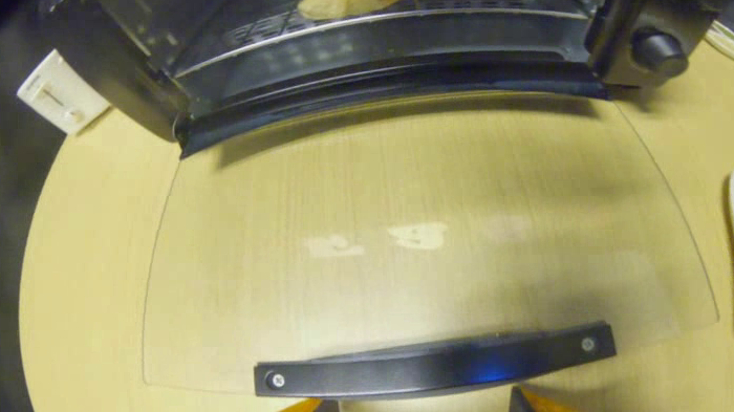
- Quick one: the surface at (234, 274) nearer the lens than the surface at (418, 343)? Return a boolean.
- false
- What's the depth to the surface at (471, 300)?
- 6.0 in
- Report the depth value at the surface at (639, 267).
- 5.4 in
- Based on this photo, what's the distance between the surface at (418, 343) and the surface at (532, 77)?
- 7.3 in
- I want to know how far the surface at (346, 382) is from the camera.
- 4.5 in
- Is the surface at (532, 77) less than 5 in out from the lens? Return a boolean.
- false
- Estimate the camera's range to the surface at (643, 255).
- 5.5 in
- Can you measure the surface at (643, 255) to the surface at (234, 274)?
- 9.2 in
